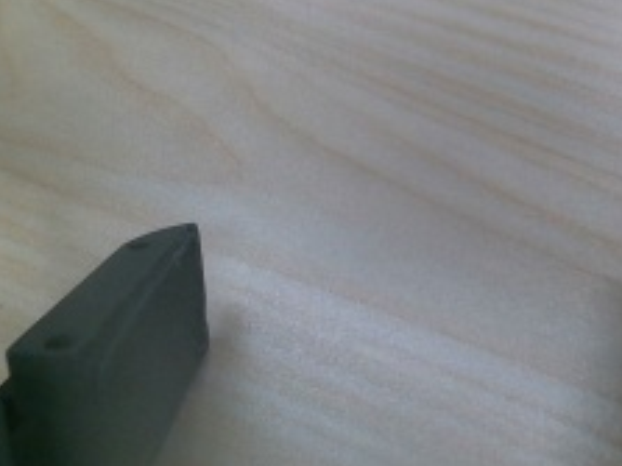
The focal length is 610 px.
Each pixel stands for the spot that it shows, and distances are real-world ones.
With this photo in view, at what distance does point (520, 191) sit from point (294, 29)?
66 mm

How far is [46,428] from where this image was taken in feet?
0.22

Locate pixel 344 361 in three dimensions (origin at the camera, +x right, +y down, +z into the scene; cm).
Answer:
(0.6, 2.2, 10.5)

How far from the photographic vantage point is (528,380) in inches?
3.94

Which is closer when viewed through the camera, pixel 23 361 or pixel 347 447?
pixel 23 361

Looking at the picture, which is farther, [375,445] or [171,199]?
[171,199]

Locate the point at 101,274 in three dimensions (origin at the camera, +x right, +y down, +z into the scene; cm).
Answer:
(-2.6, 0.5, 8.0)

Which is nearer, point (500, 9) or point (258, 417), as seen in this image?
point (258, 417)

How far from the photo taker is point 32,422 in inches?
2.59

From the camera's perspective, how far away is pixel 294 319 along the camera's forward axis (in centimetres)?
11.0

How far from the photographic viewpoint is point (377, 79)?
0.13 metres

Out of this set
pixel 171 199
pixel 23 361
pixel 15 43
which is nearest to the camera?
pixel 23 361

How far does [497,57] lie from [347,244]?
5.8 cm

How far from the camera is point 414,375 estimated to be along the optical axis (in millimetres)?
103

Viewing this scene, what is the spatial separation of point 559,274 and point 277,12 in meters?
0.09

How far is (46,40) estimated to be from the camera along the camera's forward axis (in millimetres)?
149

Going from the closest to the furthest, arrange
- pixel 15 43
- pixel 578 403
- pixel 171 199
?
pixel 578 403, pixel 171 199, pixel 15 43

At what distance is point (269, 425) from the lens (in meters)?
0.10

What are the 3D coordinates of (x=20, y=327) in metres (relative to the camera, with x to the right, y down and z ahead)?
(-0.051, 0.017, 0.115)

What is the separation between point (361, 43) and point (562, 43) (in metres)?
0.05

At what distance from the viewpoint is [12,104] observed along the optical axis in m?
0.14

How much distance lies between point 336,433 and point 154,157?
6.8cm
